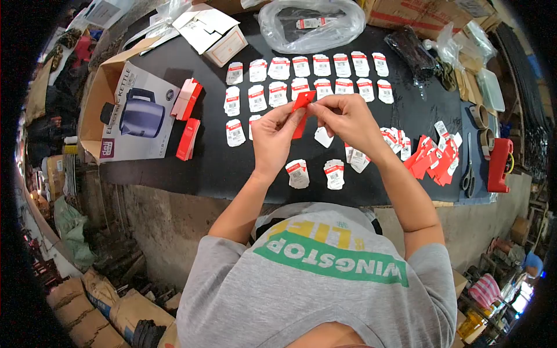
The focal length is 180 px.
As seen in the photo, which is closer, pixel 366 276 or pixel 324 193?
pixel 366 276

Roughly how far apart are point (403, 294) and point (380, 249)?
84mm

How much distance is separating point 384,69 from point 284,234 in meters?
0.442

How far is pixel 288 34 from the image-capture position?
0.371 metres

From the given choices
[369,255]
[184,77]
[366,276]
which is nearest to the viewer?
[366,276]

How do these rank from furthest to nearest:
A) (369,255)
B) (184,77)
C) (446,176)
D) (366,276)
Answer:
(184,77)
(446,176)
(369,255)
(366,276)

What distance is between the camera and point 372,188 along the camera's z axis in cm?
39.1

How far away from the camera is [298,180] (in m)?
0.399

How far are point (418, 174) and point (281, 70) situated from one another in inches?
17.04

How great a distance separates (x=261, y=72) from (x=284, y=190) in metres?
0.293

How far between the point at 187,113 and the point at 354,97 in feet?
1.304

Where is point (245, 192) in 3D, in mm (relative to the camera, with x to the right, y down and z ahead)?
(-70, 34, 283)

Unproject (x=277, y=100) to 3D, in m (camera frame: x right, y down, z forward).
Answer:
(-0.025, -0.164, 0.386)

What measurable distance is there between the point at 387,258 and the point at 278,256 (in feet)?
0.516

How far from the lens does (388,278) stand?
17.5 centimetres

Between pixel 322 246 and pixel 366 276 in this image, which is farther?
pixel 322 246

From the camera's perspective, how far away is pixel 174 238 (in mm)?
1367

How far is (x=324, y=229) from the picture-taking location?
10.19 inches

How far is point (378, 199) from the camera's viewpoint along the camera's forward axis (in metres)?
0.391

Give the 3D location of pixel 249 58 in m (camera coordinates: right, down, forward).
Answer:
(-0.101, -0.291, 0.382)

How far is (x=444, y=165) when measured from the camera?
1.146ft

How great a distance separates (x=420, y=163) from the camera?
36.1 cm
